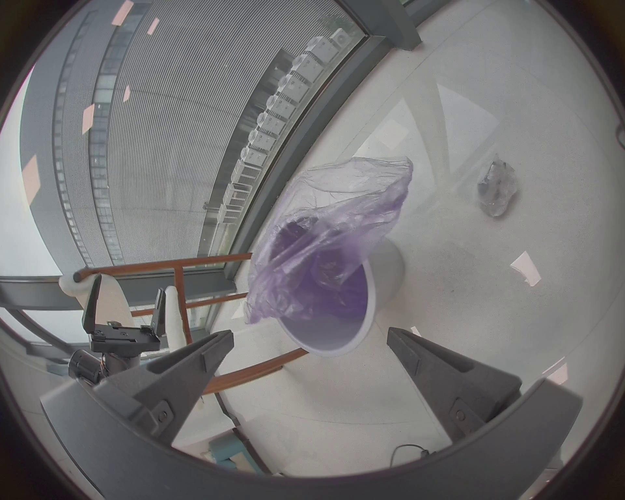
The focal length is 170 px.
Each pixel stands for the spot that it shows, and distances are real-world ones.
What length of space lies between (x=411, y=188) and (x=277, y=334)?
0.774 metres

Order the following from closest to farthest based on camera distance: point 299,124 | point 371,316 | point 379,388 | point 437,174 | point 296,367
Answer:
1. point 371,316
2. point 437,174
3. point 379,388
4. point 299,124
5. point 296,367

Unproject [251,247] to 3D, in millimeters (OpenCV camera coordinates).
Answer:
(-315, -16, 853)

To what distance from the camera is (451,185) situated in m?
0.271

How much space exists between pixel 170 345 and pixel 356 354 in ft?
1.617

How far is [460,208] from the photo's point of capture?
0.264 metres

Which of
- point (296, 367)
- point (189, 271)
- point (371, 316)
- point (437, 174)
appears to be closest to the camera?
point (371, 316)

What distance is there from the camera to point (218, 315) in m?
1.359

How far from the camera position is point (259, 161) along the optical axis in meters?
0.595

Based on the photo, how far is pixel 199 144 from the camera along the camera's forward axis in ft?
1.421

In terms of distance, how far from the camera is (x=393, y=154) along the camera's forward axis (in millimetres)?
351

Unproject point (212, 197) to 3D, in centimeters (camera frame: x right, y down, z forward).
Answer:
(-41.9, -22.5, 63.0)

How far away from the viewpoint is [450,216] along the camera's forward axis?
0.279m

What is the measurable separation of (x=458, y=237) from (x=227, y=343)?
399 millimetres

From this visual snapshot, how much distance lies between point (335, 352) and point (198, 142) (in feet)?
2.216

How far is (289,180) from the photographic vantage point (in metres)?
0.626

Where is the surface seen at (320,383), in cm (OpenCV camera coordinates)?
(3.3, 50.9, 54.4)

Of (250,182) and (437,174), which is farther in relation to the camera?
(250,182)

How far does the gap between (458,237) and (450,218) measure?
0.043 m

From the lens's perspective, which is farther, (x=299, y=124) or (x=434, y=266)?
(x=299, y=124)

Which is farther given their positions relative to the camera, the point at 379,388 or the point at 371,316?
the point at 379,388

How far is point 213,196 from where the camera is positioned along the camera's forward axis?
625 mm

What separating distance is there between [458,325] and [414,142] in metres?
0.419
